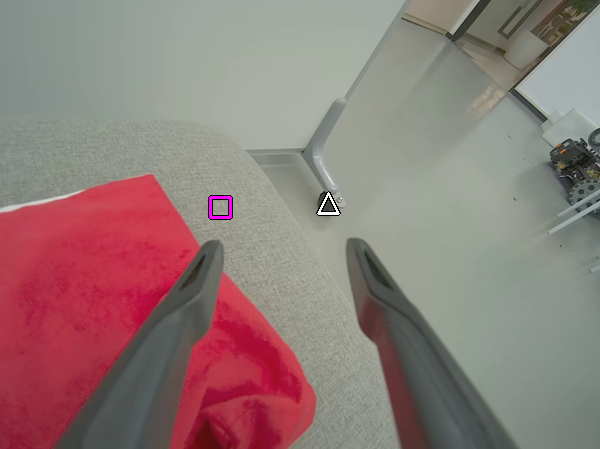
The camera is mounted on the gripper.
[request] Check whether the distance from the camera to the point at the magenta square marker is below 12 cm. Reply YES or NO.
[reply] NO
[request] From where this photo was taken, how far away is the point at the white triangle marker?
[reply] It's roughly 88.3 cm from the lens.
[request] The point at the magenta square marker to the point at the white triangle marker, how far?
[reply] About 65.8 cm, straight-line.
